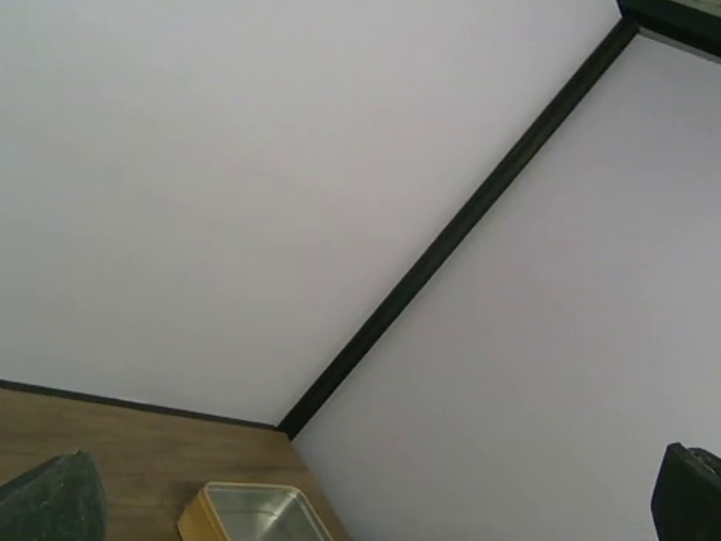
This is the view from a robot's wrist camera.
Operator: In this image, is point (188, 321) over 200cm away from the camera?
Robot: No
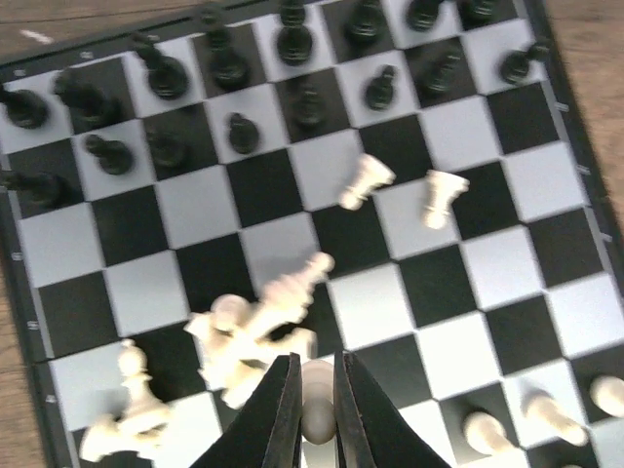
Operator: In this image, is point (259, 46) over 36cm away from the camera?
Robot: No
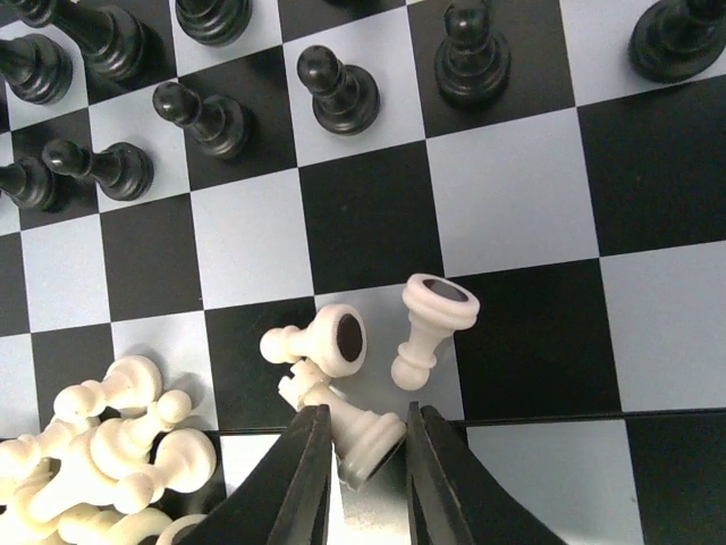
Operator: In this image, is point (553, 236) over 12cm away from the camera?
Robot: No
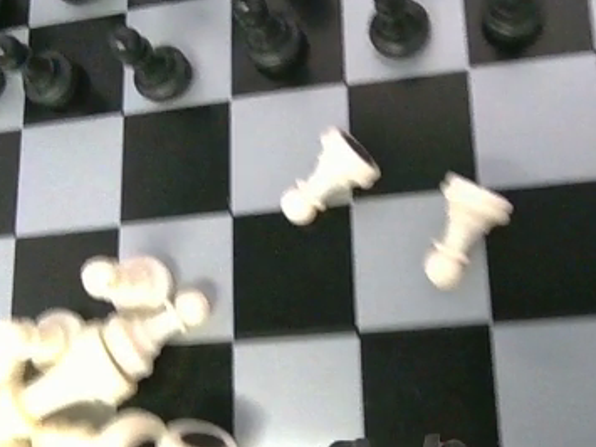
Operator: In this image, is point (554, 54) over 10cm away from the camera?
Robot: Yes
